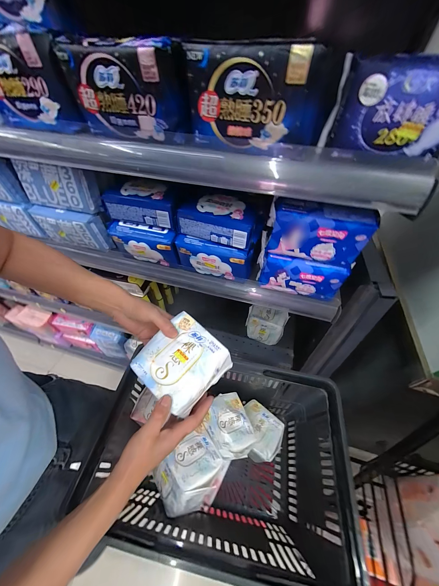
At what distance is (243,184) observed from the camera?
29.2 centimetres

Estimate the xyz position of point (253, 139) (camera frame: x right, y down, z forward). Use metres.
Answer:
(0.043, -0.193, 0.265)

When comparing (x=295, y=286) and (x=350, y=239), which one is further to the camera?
(x=295, y=286)

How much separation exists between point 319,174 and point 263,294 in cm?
24.3

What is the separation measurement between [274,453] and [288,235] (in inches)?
19.34

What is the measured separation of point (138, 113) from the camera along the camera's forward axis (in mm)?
274

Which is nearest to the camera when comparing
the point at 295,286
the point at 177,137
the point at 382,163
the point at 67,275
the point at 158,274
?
the point at 382,163

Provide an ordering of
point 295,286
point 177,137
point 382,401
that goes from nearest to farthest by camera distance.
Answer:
point 177,137 → point 295,286 → point 382,401

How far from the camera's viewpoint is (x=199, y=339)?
33.6 cm

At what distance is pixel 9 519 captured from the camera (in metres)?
0.273

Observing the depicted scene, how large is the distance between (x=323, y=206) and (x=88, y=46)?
0.348 metres

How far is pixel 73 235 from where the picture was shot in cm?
48.1

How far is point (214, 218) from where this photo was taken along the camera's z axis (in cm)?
37.1

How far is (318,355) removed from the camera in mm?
607

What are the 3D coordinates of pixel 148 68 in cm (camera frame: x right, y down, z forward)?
(-8.0, -25.3, 23.8)

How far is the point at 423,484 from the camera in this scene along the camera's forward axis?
368mm

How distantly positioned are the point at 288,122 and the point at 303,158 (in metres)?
0.048

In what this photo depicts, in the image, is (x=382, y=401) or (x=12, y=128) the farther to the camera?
(x=382, y=401)

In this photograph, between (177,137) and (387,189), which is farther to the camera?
(177,137)

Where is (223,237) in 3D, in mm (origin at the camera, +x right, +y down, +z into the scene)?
(8, -100, 385)

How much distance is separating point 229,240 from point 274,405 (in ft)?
1.611

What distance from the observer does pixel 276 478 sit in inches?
21.85

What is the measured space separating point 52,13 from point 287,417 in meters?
0.887
